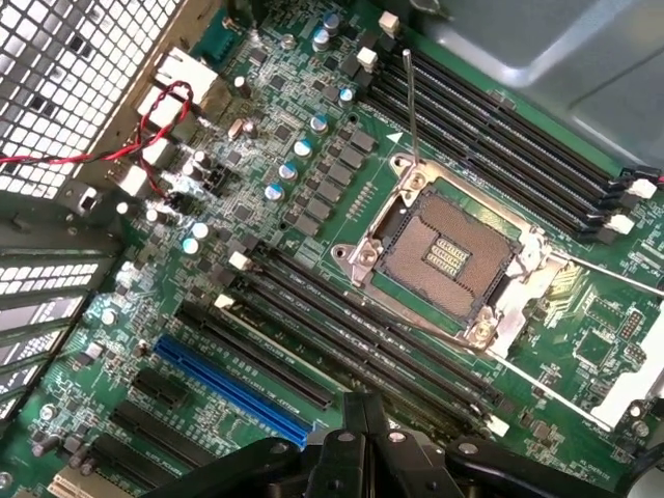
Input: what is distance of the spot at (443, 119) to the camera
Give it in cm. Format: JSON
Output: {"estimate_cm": 21}
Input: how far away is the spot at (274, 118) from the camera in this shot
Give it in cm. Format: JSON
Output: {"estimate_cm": 21}
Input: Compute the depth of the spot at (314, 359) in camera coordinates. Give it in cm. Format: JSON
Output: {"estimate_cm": 21}
